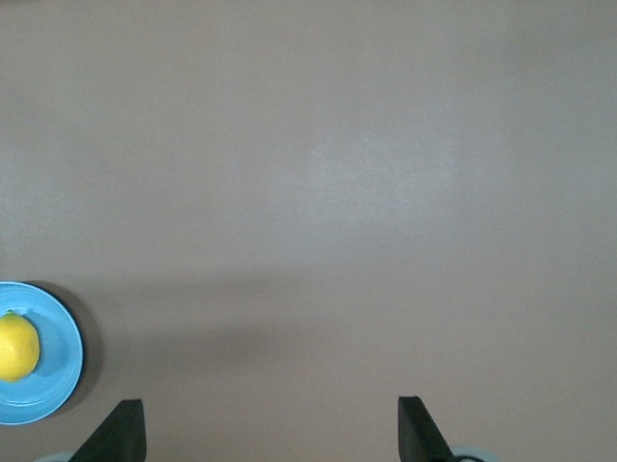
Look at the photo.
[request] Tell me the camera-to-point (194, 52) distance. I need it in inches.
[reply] 23.4
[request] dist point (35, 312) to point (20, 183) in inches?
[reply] 7.1
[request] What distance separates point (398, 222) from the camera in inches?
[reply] 23.8
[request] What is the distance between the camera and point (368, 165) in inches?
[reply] 23.7
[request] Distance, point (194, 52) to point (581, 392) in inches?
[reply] 28.6
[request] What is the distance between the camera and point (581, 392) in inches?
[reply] 24.1
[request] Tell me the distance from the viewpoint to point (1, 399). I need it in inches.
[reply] 22.9
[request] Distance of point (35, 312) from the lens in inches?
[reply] 23.1
